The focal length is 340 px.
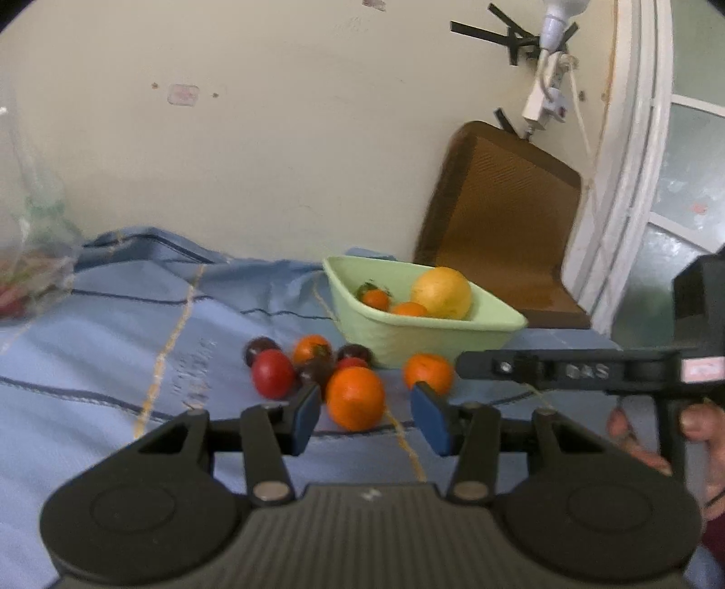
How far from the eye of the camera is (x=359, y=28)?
309mm

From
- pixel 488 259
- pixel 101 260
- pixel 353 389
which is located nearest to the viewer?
pixel 353 389

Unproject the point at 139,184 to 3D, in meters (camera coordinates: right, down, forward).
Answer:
(-0.272, -0.147, 0.307)

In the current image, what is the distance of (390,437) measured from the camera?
0.200 meters

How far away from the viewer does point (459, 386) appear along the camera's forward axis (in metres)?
0.270

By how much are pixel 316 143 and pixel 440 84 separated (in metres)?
0.195

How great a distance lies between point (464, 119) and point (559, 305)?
37.3 cm

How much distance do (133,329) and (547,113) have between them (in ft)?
2.019

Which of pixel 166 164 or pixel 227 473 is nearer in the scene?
pixel 227 473

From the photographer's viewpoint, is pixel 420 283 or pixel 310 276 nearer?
pixel 420 283

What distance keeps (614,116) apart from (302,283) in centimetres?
73.2

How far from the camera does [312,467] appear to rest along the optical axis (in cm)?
16.4

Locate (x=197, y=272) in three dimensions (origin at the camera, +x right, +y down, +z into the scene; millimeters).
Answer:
(-196, -41, 344)

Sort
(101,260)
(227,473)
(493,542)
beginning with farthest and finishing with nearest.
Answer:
1. (101,260)
2. (227,473)
3. (493,542)

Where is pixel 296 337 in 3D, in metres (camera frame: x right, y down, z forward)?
(-0.065, 0.024, 0.288)

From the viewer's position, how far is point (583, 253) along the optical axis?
0.622 m

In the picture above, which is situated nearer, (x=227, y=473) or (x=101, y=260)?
(x=227, y=473)

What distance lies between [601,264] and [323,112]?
0.626 m

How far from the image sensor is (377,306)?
1.123 ft

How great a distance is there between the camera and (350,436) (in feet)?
0.632

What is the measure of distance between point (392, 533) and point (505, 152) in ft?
1.696

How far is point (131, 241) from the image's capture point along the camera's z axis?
0.318 m

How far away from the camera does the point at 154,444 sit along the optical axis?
70mm
